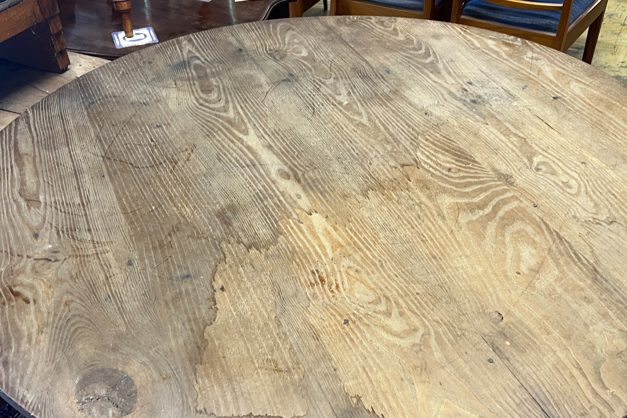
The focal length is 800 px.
How long would the paper auction tag near [135, 39] be if I held it up to a ruler?
A. 0.06 m
B. 0.12 m
B
How wide does the hand have to open to take the chair leg near [592, 39]?
A. 0.02 m
B. 0.04 m
B
how far between the chair leg near [592, 39] and the paper auction tag near [135, 39]
A. 0.95 m
B. 1.39 m
B
